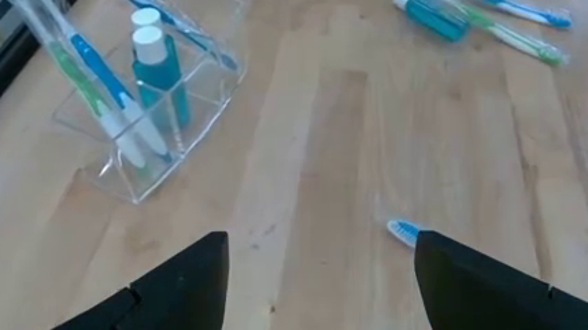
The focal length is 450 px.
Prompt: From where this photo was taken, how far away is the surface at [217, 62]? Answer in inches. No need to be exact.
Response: I'd say 18 inches.

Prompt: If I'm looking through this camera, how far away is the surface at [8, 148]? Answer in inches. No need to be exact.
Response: Maybe 15 inches.

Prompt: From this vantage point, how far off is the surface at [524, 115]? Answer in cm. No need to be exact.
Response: Close to 42 centimetres.

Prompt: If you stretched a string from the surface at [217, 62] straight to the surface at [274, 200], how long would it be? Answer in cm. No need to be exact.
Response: Best guess: 17 centimetres.

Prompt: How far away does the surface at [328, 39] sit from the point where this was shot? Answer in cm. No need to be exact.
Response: Around 48 centimetres.

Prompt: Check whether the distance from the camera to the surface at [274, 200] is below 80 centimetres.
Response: yes

